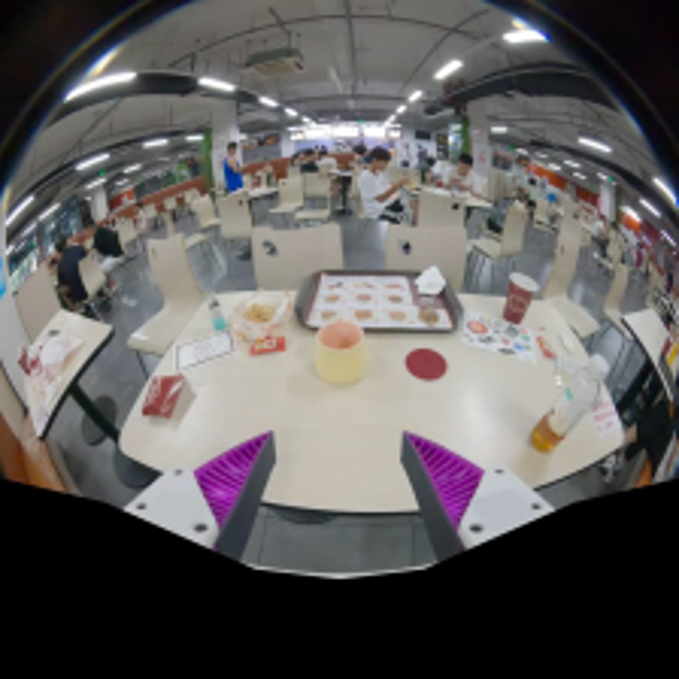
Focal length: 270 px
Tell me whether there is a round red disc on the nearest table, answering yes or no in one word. Yes
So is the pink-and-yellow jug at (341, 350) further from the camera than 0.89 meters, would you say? No
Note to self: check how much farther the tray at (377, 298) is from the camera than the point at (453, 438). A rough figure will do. Around 0.32 meters
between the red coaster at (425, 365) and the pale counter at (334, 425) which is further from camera The red coaster
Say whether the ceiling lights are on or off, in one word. On
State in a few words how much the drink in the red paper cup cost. Can't tell from the photo
